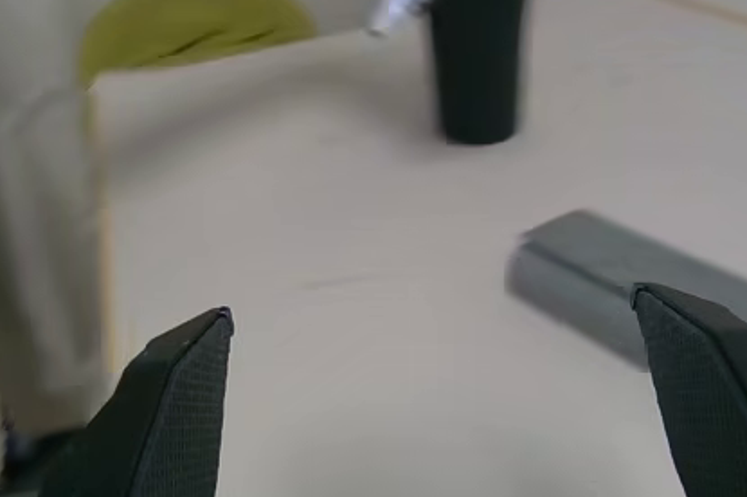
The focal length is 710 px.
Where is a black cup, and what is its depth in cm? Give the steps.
Location: (474, 17)
Edges: (433, 40), (519, 48)
Apparent span = √((519 − 433)² + (48 − 40)²) = 86 px
Real span ≈ 5.7 cm
Distance from the camera = focal length × real span / apparent span = 710 × 5.7 / 86 = 47.1 cm
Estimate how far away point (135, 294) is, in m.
0.391
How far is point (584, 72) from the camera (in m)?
0.600
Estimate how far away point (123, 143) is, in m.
0.570
